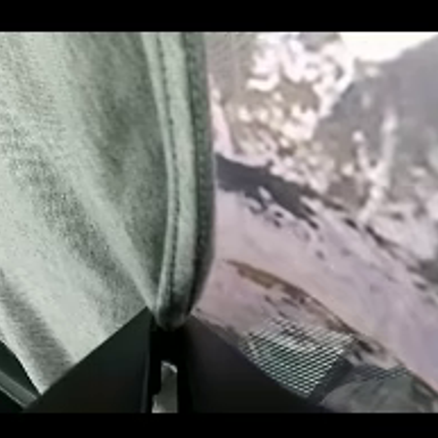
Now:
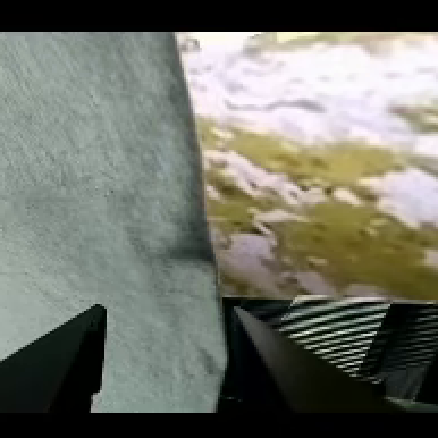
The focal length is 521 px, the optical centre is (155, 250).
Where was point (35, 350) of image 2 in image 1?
on the gripper
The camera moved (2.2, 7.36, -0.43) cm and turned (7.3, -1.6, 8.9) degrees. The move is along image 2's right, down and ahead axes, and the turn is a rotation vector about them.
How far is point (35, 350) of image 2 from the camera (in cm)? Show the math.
Match in image 1: it moves with the camera, so can't triangulate
Estimated depth ≈ 12.6 cm
